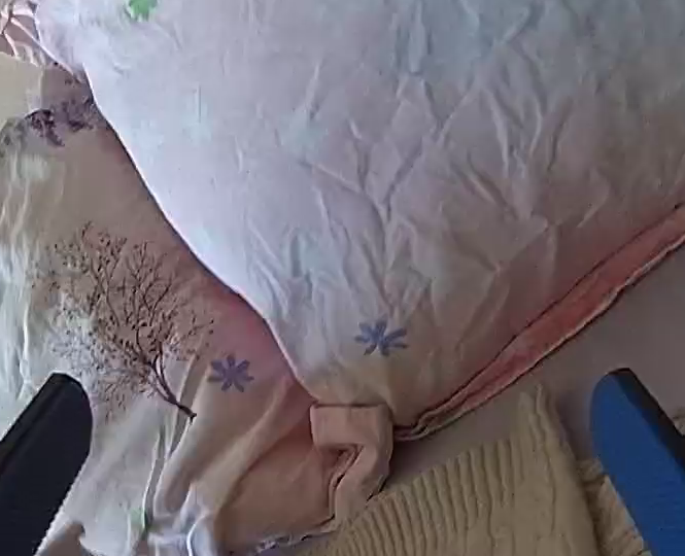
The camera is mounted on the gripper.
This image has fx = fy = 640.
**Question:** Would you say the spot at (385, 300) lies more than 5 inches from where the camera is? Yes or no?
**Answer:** yes

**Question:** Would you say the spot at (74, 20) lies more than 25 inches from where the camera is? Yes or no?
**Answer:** no

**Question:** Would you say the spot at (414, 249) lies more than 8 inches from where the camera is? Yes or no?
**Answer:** yes

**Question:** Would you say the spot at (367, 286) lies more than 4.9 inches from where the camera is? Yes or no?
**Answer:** yes

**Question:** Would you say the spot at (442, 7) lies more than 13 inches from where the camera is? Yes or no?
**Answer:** no

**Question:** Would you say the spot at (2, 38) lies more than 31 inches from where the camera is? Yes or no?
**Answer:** no

